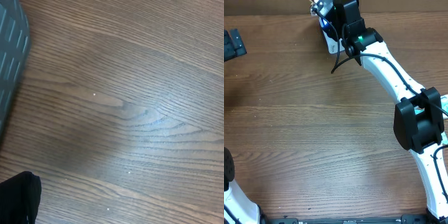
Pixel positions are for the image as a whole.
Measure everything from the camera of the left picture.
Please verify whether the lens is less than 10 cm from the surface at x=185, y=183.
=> nope
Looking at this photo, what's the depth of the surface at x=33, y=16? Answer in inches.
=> about 11.8 in
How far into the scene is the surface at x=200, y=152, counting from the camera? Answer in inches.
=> about 12.1 in
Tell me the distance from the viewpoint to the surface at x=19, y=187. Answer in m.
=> about 0.087 m
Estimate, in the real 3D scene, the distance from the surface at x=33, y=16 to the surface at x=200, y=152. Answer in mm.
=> about 320 mm
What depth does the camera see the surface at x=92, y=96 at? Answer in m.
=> about 0.302 m
